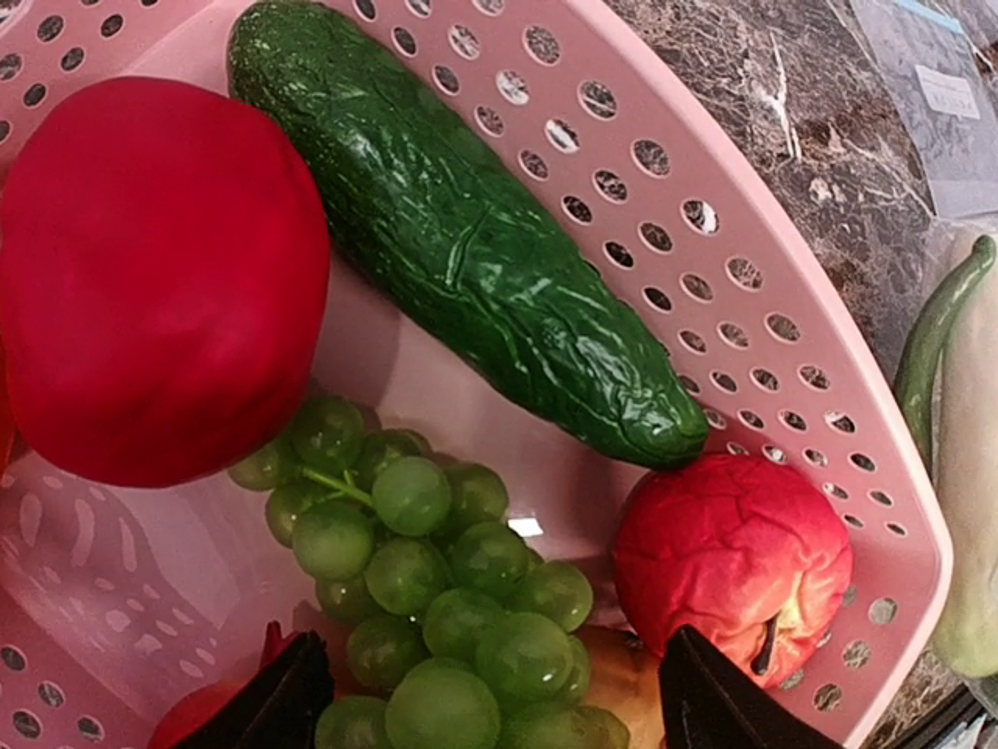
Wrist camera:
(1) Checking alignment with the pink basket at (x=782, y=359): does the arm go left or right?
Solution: Right, no doubt.
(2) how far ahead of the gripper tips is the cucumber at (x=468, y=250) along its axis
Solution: Roughly 1.9 inches ahead of the tips.
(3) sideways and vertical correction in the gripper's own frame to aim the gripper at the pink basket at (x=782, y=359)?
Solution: Move the gripper 2.5 inches to the right and 1.9 inches up.
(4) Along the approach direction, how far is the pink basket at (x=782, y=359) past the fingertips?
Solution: The pink basket at (x=782, y=359): 1.4 inches.
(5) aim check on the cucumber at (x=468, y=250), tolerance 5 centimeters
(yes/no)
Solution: No
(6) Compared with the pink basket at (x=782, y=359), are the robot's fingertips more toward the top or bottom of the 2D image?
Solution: The robot's fingertips are nearer the bottom of the 2D image than the pink basket at (x=782, y=359).
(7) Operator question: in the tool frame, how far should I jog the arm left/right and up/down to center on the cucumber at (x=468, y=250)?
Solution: The in-plane displacement from the gripper axis to the cucumber at (x=468, y=250) amounts to 0.2 inches to the left and 2.6 inches up.
